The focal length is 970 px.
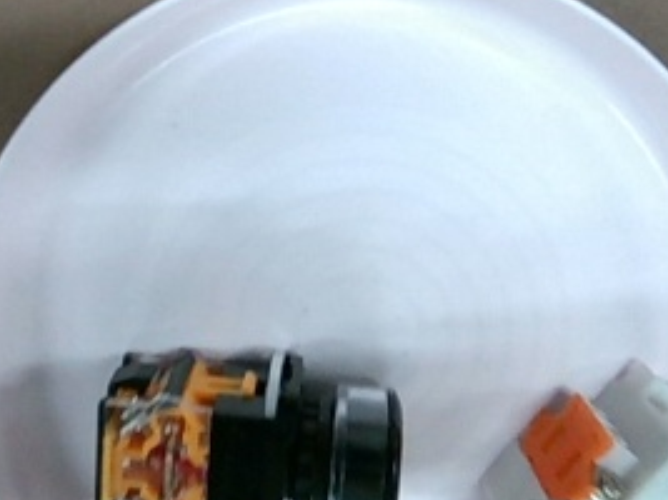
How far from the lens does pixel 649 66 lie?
207 millimetres

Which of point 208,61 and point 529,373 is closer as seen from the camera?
point 208,61

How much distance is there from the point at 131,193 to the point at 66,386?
50 mm

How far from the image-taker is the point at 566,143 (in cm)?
22.3

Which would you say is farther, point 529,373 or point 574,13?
point 529,373

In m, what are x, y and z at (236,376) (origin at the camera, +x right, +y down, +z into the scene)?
(-0.023, 0.029, 0.227)

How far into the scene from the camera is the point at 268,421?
21.0 centimetres

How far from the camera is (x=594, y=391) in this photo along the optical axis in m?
0.24

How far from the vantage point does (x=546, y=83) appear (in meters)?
0.22

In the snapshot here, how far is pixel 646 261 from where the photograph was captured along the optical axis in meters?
0.23

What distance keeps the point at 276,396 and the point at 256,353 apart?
0.077ft

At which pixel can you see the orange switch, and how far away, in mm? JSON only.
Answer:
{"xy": [238, 448], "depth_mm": 211}

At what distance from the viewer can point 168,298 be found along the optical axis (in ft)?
0.75

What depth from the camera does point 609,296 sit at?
0.23 meters

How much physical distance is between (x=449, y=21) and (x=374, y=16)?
1.7cm

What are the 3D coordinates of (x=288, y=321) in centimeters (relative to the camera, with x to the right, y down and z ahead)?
(-1.1, 1.7, 23.4)

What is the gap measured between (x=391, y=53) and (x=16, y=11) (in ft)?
0.28
